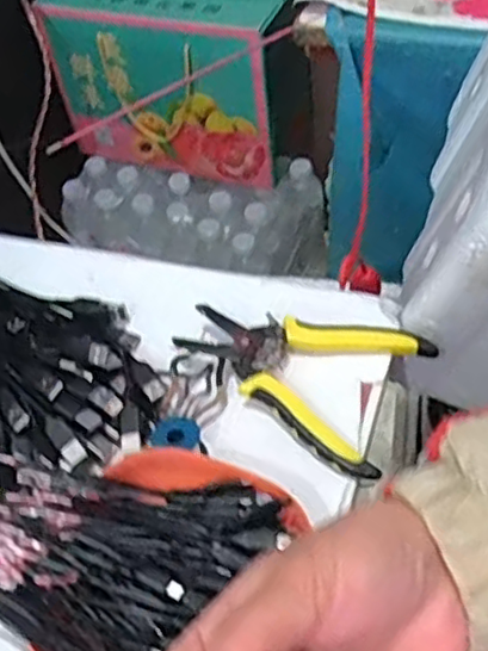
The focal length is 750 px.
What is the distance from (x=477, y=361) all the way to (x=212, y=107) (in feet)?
1.960

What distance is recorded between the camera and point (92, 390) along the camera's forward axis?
47.1 cm

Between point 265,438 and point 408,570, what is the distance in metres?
0.229

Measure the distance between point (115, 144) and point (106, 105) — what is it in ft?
0.231

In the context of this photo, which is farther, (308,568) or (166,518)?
(166,518)

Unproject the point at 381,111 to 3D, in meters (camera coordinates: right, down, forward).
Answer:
(0.142, -0.221, 0.786)

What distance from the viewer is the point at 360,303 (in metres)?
0.534

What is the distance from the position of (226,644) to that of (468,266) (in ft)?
0.964

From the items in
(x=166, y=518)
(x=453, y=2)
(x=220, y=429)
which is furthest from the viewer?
(x=453, y=2)

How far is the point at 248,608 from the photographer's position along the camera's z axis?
0.234m

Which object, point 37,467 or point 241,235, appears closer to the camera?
point 37,467

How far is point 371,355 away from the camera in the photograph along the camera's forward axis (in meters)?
0.498

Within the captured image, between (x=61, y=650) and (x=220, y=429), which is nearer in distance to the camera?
(x=61, y=650)

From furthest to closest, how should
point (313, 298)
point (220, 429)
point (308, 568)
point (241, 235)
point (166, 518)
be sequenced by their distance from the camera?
point (241, 235) → point (313, 298) → point (220, 429) → point (166, 518) → point (308, 568)

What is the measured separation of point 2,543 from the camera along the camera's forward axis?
1.290 ft

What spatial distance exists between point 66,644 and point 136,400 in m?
0.161

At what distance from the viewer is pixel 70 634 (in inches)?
14.51

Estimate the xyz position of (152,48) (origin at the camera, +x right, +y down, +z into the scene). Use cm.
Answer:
(-11.6, -35.0, 96.9)

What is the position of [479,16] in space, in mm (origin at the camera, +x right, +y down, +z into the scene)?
(223, -293, 722)

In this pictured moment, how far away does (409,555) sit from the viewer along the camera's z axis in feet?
0.823

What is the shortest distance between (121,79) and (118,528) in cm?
76.2

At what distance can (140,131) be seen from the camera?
1.068 metres

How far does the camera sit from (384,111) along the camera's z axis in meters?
0.785
